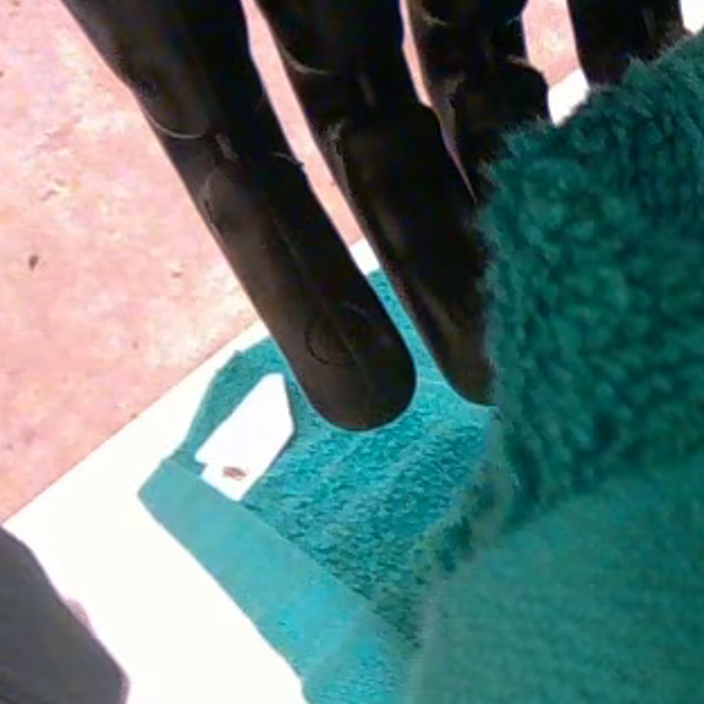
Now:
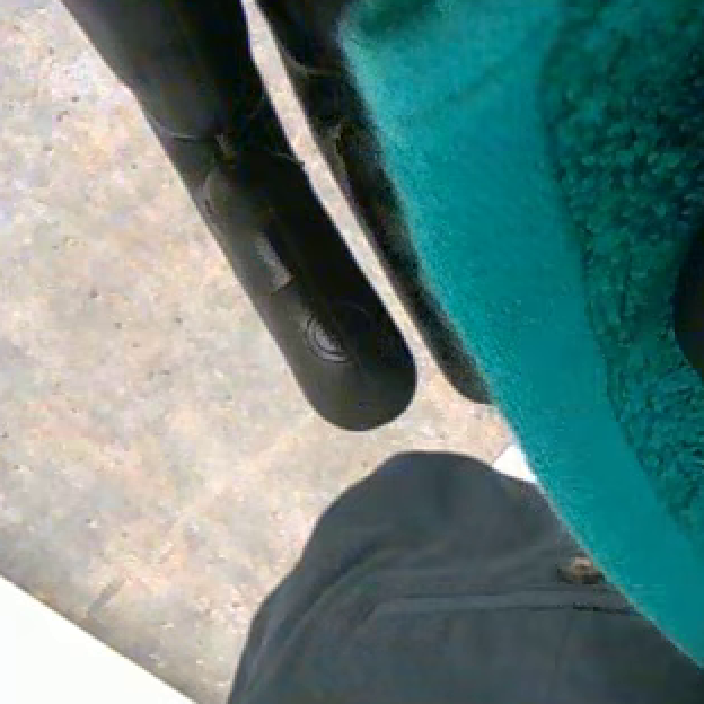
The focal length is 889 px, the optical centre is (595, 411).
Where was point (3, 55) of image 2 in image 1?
out of view
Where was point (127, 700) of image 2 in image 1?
out of view
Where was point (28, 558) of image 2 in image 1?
out of view
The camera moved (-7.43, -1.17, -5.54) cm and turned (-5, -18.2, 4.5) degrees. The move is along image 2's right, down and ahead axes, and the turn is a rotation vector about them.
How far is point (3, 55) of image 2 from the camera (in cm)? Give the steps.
Same point in image 1: out of view, so can't triangulate
Estimated depth ≈ 51.0 cm
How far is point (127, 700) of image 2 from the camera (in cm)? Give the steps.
Same point in image 1: out of view, so can't triangulate
Estimated depth ≈ 56.5 cm
